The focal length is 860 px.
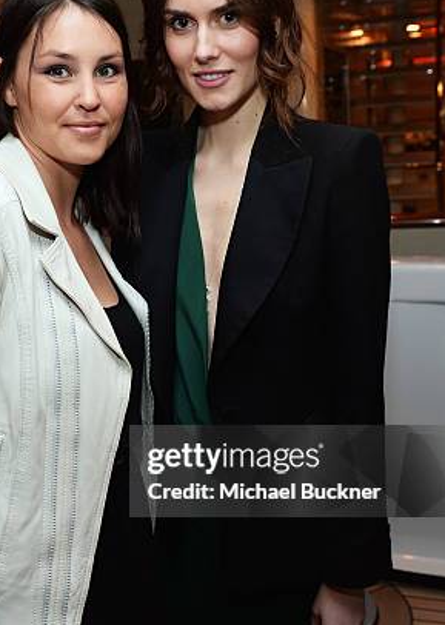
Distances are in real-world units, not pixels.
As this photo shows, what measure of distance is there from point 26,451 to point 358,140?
27.6 inches

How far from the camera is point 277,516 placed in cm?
150

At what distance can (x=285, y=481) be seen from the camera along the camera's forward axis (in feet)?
4.95

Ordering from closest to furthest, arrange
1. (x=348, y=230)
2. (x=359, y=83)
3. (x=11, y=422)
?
(x=11, y=422) < (x=348, y=230) < (x=359, y=83)

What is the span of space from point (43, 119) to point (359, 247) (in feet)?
1.71

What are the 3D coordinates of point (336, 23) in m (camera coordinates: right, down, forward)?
(0.91, -2.31, 6.97)

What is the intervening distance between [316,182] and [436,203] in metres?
7.09

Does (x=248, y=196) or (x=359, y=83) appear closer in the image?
(x=248, y=196)

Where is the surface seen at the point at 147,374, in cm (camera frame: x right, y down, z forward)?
(-13, 10, 143)

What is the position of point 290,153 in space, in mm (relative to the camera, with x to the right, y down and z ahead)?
(110, -260, 1416)

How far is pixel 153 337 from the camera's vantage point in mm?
1445

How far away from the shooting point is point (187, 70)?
140cm

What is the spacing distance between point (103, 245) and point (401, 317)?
1.66 m

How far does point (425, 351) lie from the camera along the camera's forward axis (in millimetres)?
2944

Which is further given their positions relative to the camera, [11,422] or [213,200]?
[213,200]

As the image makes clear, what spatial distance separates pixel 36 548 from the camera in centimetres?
120

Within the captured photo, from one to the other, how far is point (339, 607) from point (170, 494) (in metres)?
0.35

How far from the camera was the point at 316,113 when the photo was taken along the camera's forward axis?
18.2ft

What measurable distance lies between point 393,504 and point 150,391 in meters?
1.85

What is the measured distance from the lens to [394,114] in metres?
7.65

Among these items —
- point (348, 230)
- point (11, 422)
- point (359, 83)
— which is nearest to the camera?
point (11, 422)

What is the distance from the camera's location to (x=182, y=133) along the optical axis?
157cm

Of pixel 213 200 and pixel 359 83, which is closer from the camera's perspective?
pixel 213 200
